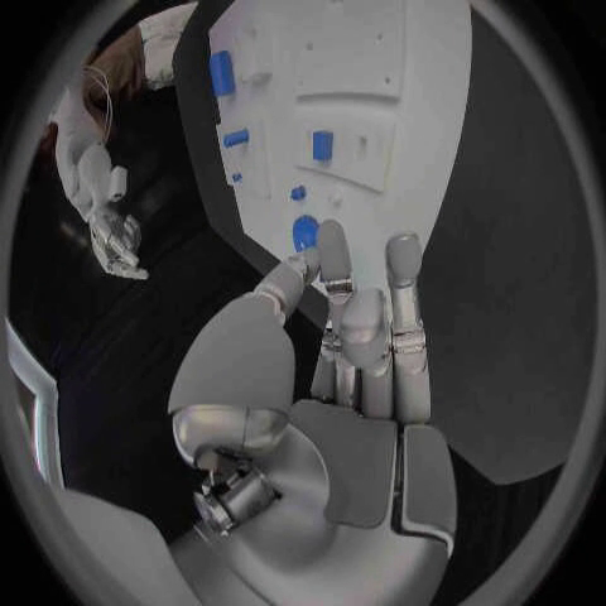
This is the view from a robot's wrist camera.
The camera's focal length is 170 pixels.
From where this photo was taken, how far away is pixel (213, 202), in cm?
About 50.7 cm.
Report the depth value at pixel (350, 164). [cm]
About 14.3 cm.
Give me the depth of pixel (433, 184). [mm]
About 105 mm.
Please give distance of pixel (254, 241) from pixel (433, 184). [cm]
About 39.2 cm.
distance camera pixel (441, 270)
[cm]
About 14.0 cm.
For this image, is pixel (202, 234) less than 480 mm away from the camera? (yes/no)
No.
